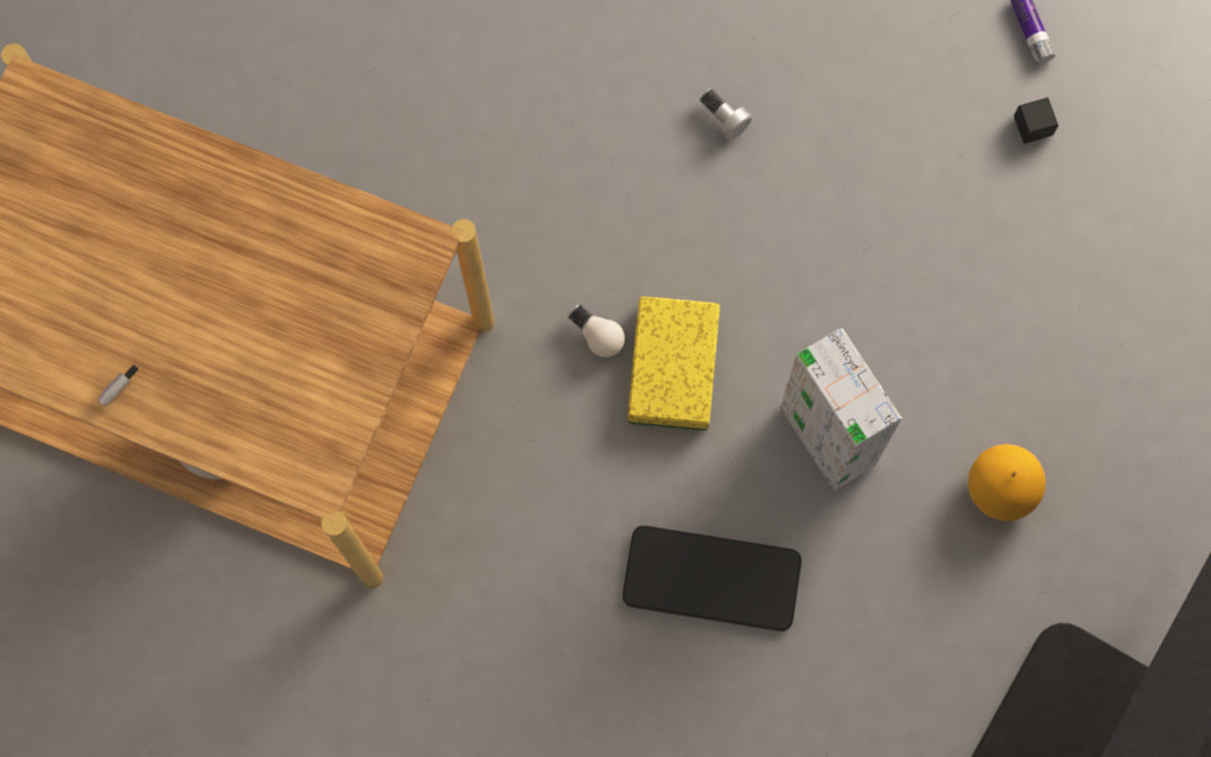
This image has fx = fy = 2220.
Prompt: How far apart are point (1027, 495) and the plug at (116, 386) in real space, point to point, in metres?
Response: 0.74

Prompt: In this image, is the bolt at (727, 114) over 1 m away from the camera? True or false?
Response: true

Prompt: Taking depth into account, what's the distance between the box at (838, 409) and point (1109, 679), in metres?
Response: 0.35

Prompt: Estimate the distance between the camera and point (1109, 737). Use metres.
Response: 1.83

Prompt: How far from the camera would you say the box at (838, 409) is, in metres?
Response: 1.72

Prompt: How far does the phone at (711, 578) lie from the point of view of this shot, in metres?
Response: 1.86

